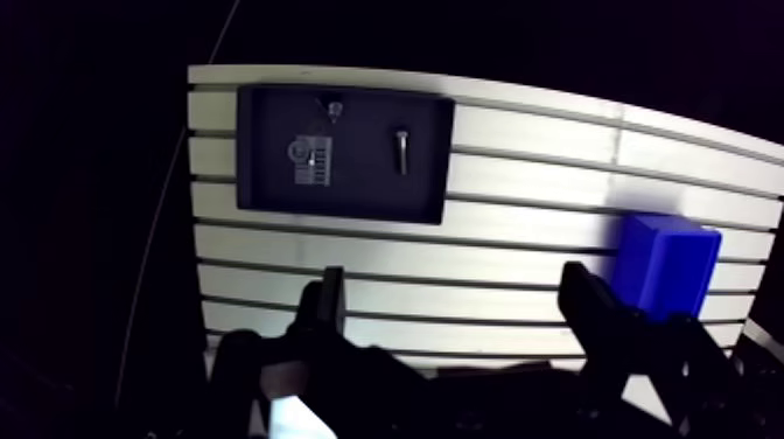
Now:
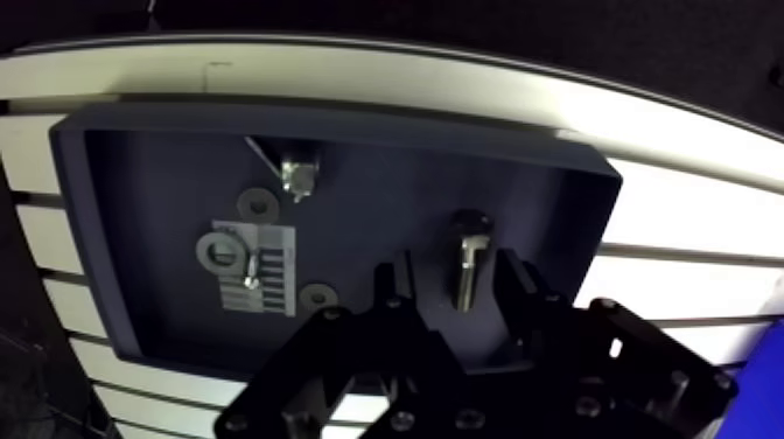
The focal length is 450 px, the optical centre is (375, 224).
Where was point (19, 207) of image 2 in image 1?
[191, 139]
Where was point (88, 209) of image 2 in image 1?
[246, 122]
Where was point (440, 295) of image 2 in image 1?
[392, 169]
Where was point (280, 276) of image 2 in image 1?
[323, 162]
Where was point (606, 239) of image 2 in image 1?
[471, 145]
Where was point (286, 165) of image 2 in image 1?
[330, 105]
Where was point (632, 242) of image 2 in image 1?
[486, 146]
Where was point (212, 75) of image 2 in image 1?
[302, 77]
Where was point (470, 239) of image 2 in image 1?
[401, 132]
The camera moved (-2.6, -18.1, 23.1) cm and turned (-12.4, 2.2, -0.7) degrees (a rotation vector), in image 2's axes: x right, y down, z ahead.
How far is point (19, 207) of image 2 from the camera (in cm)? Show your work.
Same point in image 1: (191, 139)
Lens distortion: too large to triangulate
Estimated depth ≈ 18.3 cm
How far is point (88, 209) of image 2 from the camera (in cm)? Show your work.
Same point in image 1: (246, 122)
Lens distortion: too large to triangulate
Estimated depth ≈ 15.0 cm
